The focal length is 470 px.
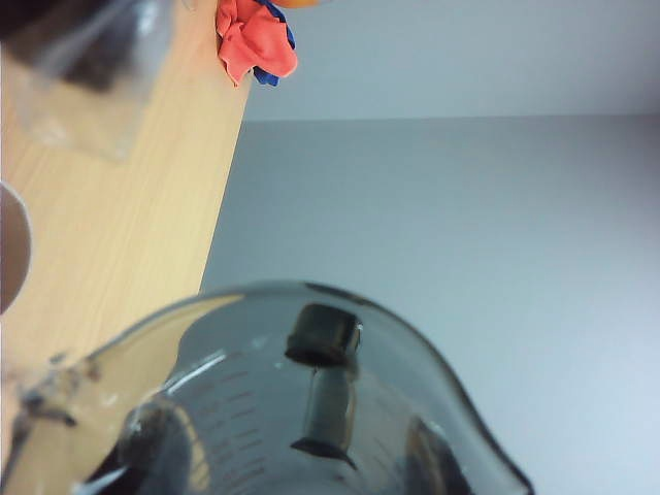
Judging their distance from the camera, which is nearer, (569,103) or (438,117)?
(569,103)

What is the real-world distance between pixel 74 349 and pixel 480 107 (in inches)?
84.66

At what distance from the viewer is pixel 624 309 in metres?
1.655

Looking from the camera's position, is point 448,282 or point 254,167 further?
point 254,167

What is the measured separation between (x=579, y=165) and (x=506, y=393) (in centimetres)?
106.8

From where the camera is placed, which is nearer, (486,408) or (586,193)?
(486,408)

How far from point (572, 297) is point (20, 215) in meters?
1.806

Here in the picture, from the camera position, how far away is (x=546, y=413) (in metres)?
1.516

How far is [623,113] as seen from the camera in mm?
2108

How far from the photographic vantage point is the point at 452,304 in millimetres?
1787

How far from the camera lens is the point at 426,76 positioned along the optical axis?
2147 millimetres

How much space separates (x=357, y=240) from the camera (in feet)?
6.689

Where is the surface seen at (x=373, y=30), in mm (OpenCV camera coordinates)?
(162, -920, 2010)

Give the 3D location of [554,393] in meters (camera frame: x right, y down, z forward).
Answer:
(0.717, 0.484, 1.547)

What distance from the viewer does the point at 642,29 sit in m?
1.773

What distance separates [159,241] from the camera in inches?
23.05

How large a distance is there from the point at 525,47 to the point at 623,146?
2.006 ft

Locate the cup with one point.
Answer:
[310,411]

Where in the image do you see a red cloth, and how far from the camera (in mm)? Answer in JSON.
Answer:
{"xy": [253, 37], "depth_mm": 810}
